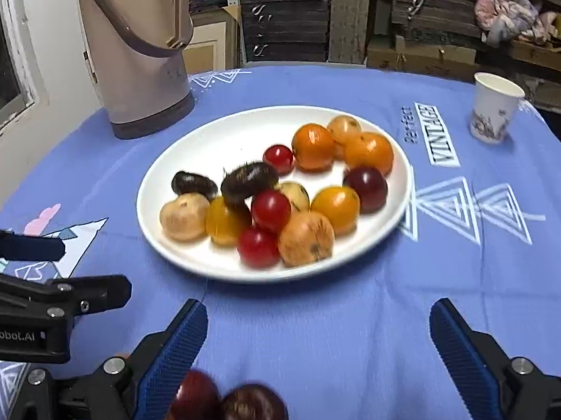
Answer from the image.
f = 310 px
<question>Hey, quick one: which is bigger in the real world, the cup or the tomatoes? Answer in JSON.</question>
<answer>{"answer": "cup"}</answer>
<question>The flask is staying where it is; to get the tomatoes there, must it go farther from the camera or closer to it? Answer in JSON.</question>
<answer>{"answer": "farther"}</answer>
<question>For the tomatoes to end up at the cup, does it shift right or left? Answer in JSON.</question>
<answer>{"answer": "right"}</answer>
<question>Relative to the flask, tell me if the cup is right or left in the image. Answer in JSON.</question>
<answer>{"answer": "right"}</answer>
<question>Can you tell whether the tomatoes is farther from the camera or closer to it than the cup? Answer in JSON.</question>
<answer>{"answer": "closer"}</answer>
